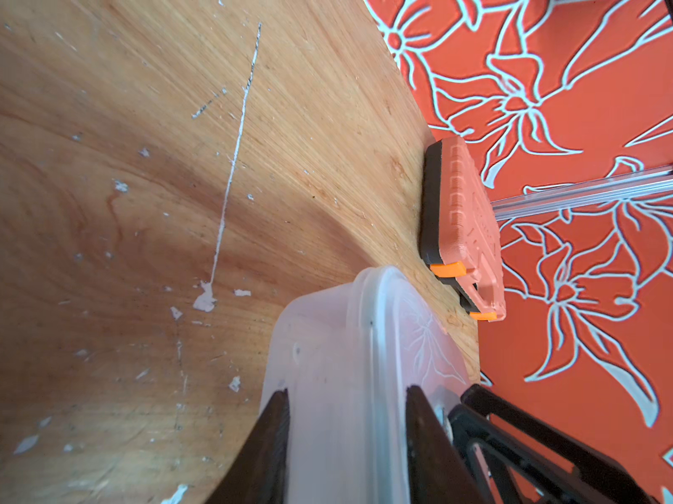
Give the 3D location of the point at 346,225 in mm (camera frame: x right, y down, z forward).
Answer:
(10, -22, 244)

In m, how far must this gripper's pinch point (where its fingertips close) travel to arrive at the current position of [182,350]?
0.079

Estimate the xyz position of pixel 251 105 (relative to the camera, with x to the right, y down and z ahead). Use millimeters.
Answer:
(-53, -87, 177)

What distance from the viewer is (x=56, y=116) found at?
105 millimetres

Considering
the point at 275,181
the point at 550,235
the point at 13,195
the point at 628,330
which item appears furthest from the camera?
the point at 550,235

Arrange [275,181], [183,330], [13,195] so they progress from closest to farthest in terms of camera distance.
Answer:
[13,195], [183,330], [275,181]

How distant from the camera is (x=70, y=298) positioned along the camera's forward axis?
0.103 metres

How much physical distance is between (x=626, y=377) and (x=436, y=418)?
2.023 ft

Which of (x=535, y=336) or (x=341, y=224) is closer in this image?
(x=341, y=224)

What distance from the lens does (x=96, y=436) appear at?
10.4cm

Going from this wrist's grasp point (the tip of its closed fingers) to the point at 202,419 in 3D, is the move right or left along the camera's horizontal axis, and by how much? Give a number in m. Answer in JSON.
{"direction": "left", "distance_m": 0.064}

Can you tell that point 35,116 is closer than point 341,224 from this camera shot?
Yes

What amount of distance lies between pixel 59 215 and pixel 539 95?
58.1 cm

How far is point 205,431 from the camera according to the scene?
13.3 centimetres

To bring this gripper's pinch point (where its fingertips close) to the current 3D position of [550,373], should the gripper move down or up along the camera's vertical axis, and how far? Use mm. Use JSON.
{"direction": "down", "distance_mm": 167}

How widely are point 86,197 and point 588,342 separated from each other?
706 mm

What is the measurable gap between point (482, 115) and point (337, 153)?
378 mm

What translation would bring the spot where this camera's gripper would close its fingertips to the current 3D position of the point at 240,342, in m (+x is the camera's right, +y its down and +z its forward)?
(-0.053, -0.003, 0.056)

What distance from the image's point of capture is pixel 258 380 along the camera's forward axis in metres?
0.158

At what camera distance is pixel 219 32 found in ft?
0.539

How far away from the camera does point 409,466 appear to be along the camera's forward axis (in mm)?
82

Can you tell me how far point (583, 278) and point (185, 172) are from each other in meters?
0.700

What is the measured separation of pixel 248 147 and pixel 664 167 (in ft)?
2.465

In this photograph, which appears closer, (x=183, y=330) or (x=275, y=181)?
(x=183, y=330)

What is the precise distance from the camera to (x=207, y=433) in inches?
5.29

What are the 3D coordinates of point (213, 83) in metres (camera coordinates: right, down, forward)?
(-0.068, -0.088, 0.157)

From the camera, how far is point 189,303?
134 millimetres
